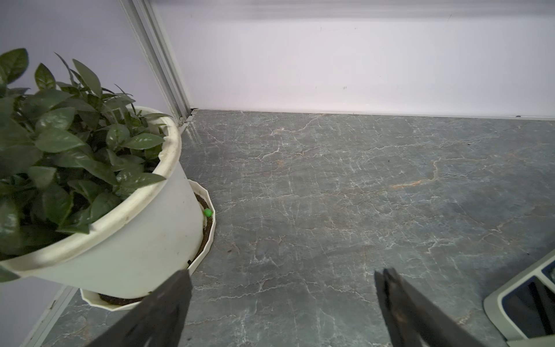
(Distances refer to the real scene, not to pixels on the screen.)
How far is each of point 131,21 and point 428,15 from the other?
0.530 metres

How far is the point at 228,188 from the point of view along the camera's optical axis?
31.7 cm

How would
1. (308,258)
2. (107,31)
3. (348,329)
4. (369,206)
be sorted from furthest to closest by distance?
1. (107,31)
2. (369,206)
3. (308,258)
4. (348,329)

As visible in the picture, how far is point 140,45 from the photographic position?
373mm

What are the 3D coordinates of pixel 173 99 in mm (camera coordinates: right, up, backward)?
(-250, 157, -457)

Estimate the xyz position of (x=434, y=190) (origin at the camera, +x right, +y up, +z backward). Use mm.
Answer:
(238, -28, -301)

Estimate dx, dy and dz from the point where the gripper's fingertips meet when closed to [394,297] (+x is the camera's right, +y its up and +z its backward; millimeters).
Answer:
(50, -2, 9)

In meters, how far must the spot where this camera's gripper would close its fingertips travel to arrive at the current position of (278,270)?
0.154

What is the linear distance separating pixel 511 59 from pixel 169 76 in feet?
2.256

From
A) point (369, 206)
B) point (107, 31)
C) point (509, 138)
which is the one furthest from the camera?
point (509, 138)

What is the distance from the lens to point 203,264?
0.244 m

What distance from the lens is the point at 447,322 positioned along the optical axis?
0.213ft

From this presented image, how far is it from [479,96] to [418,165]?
25.5cm

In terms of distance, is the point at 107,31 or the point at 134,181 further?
the point at 107,31

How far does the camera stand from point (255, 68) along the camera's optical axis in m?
0.430

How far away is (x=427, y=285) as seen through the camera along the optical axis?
22.0 cm

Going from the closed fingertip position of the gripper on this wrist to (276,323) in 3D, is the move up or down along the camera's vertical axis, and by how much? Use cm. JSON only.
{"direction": "down", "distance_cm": 9.9}

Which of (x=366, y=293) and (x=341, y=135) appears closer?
(x=366, y=293)

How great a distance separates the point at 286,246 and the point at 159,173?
171 millimetres

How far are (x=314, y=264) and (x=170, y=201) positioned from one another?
175 mm

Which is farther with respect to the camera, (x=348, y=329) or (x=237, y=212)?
(x=237, y=212)

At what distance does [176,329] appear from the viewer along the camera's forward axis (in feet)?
0.283

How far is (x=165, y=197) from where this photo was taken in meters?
0.171

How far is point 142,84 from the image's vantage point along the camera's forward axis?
1.273 ft

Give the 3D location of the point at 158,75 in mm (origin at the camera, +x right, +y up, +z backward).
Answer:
(-260, 192, -417)

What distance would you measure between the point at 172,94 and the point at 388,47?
1.548 feet

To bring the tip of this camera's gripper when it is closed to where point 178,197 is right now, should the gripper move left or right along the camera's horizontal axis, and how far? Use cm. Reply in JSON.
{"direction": "left", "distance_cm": 10.1}
